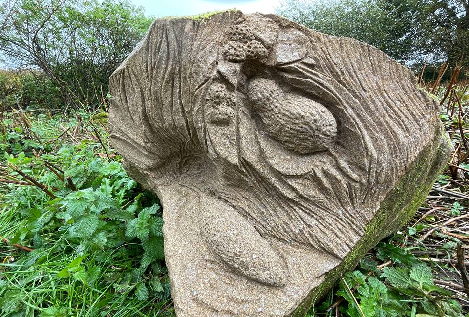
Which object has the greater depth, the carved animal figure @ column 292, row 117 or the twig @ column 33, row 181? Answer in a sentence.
For the carved animal figure @ column 292, row 117 versus the twig @ column 33, row 181, the deeper object is the twig.
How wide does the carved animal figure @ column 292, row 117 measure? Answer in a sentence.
The physical width of the carved animal figure @ column 292, row 117 comes out to 11.9 centimeters.
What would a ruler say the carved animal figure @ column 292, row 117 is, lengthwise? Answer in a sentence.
The maximum extent of the carved animal figure @ column 292, row 117 is roughly 23.8 centimeters.
